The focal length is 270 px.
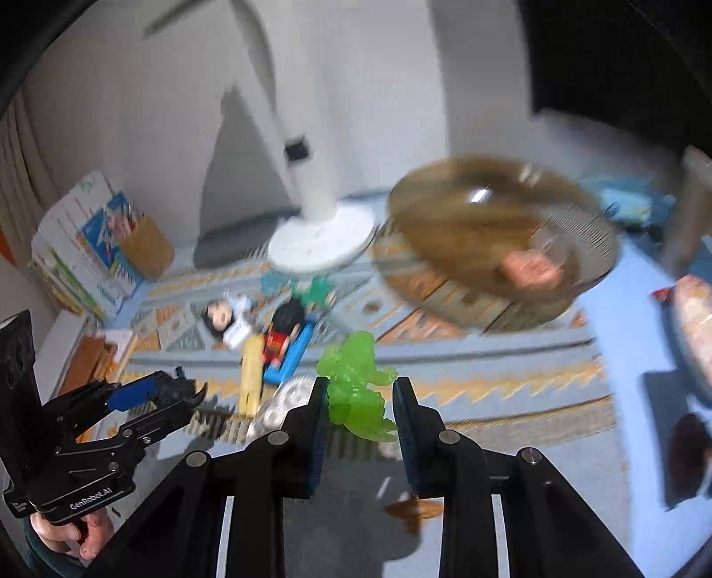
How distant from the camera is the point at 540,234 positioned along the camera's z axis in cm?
26.1

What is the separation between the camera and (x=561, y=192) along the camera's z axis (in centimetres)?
26.6

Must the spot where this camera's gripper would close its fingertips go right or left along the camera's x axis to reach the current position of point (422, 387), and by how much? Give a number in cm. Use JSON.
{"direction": "right", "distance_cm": 5.1}

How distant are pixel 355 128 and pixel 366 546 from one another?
1.571 feet

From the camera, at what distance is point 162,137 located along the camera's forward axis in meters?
0.325

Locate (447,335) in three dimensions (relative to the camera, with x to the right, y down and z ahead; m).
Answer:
(0.081, 0.018, 0.242)

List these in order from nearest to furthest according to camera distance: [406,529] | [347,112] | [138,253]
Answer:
[406,529] < [347,112] < [138,253]

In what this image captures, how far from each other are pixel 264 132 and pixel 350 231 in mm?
223

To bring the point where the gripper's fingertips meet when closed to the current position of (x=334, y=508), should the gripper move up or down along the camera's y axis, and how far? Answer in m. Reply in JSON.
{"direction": "down", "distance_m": 0.107}

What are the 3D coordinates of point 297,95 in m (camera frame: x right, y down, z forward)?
(-0.089, -0.316, 0.294)

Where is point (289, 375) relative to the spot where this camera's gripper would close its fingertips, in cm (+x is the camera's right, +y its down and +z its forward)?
(-6.5, 1.9, 11.3)

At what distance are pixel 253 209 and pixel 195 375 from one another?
324mm

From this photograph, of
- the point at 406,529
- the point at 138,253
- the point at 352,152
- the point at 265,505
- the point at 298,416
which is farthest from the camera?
the point at 138,253

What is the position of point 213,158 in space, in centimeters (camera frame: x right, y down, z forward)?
(-25.4, -27.4, 37.4)

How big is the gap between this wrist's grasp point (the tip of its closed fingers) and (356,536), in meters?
0.124

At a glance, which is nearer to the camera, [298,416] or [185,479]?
[185,479]

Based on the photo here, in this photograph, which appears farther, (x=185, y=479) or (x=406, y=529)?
(x=406, y=529)

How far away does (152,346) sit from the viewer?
332mm

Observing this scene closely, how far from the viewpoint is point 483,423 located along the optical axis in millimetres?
184

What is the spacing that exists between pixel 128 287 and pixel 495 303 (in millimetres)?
695

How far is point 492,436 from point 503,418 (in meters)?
0.018

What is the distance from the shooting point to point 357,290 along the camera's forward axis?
30.5 cm

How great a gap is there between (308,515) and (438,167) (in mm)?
418

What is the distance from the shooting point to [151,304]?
0.412 metres

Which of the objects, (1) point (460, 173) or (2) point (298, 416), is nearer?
(2) point (298, 416)

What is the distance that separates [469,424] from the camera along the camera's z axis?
0.612 ft

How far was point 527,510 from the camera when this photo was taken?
4.4cm
